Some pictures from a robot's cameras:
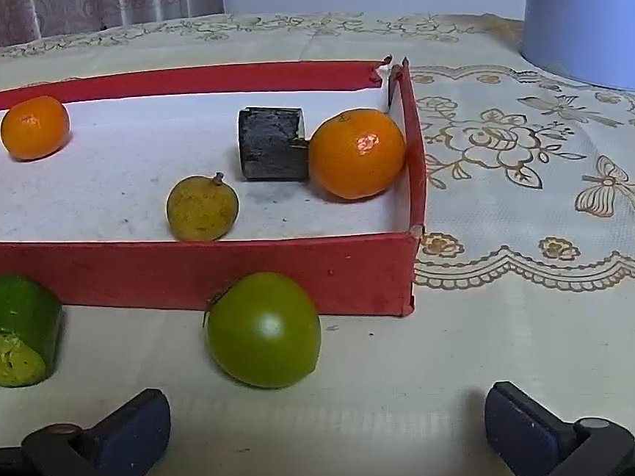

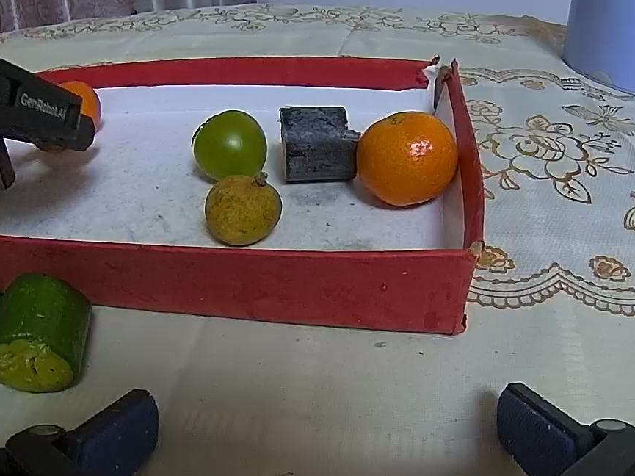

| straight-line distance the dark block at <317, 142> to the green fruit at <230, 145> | 4.1 cm |
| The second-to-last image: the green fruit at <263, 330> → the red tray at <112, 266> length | 6.5 cm |
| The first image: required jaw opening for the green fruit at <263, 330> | 3.6 cm |
